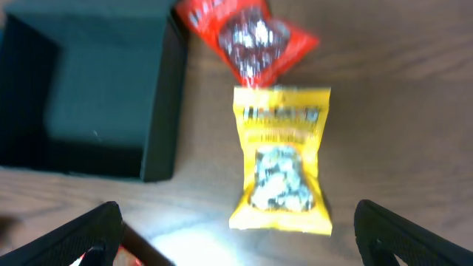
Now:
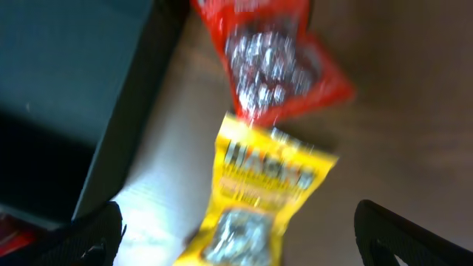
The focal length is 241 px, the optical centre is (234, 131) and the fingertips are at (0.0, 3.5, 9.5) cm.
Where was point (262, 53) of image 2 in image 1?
[244, 36]
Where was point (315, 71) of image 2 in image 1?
[286, 35]
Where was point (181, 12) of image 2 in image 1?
[184, 36]
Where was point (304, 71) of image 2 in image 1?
[278, 37]
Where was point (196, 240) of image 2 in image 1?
[243, 197]
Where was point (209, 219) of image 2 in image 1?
[248, 175]
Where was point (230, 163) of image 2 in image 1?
[248, 119]
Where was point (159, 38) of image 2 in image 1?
[173, 47]
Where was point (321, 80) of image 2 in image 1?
[291, 40]
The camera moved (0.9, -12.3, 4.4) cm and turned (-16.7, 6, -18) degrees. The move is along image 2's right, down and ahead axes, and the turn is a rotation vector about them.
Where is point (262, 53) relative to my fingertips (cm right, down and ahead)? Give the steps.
In image 1: (244, 36)
Lens distortion: small
Corrected for the turn = (244, 36) rotated by (16.7, -6, 18) degrees = (265, -51)
Disparity in y = -51 - 53 = -104 px
Pixels from centre = -51 - 131 = -182 px
Depth = (focal length * move down - pixels from centre * move ahead) / disparity = (241 * (-12.3) - (-182) * 4.4) / (-104) = (-2964.3 - (-800.8)) / (-104) = -2163.5 / (-104) = 20.8 cm
Right of the camera = (x - centre x) * depth / focal length = (262 - 234) * 20.8 / 241 = 2.4 cm
Down from the camera = (y - centre y) * depth / focal length = (53 - 131) * 20.8 / 241 = -6.7 cm
Offset = (right, down, depth) - fingertips = (2.4, -6.7, 20.8) - (0.0, 3.5, 9.5) = (2.4, -10.2, 11.3) cm
Is that point where the fingertips would close? no
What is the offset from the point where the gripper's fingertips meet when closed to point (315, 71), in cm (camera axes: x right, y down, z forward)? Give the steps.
In image 1: (286, 35)
Lens distortion: small
Corrected for the turn = (286, 35) rotated by (16.7, -6, 18) degrees = (309, -33)
Disparity in y = -33 - 71 = -104 px
Pixels from centre = -33 - 131 = -164 px
Depth = (focal length * move down - pixels from centre * move ahead) / disparity = (241 * (-12.3) - (-164) * 4.4) / (-104) = (-2964.3 - (-721.6)) / (-104) = -2242.7 / (-104) = 21.6 cm
Right of the camera ~ 7.3 cm
Down from the camera ~ -5.5 cm
Offset = (right, down, depth) - fingertips = (7.3, -5.5, 21.6) - (0.0, 3.5, 9.5) = (7.3, -9.0, 12.1) cm
Is that point where the fingertips would close? no
